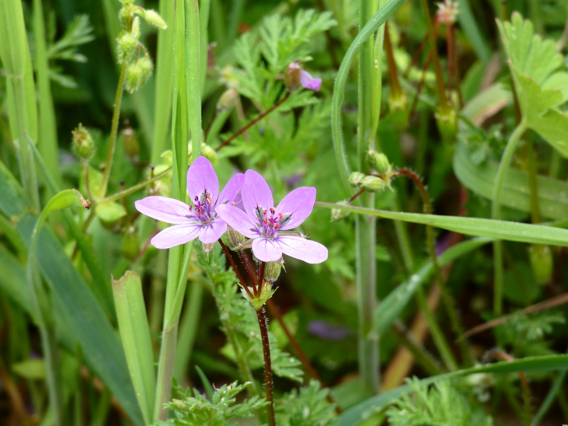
Prompt: Checking: how far is the hairy stem at 498,214 from my camera right now?
Response: Approx. 13.2 cm.

Prompt: What's your best estimate of how long the red flower stem at 254,121 is?
Response: Approx. 1.6 cm.

